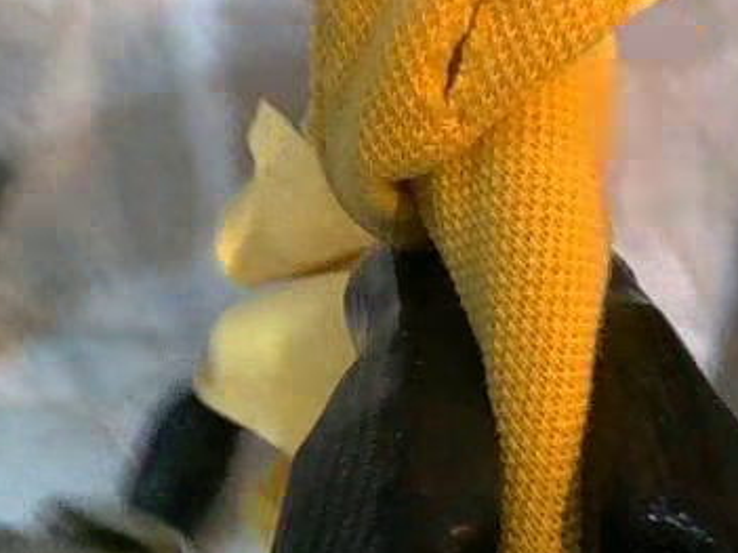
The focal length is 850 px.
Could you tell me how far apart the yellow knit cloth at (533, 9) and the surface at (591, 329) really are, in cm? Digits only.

2.4

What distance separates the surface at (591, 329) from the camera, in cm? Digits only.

6.3

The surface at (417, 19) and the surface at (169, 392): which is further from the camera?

surface at (169, 392)

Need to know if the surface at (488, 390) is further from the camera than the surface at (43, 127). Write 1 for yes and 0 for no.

0

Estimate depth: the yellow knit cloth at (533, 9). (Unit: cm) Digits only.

5.8

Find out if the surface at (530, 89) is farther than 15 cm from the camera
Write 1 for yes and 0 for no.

0

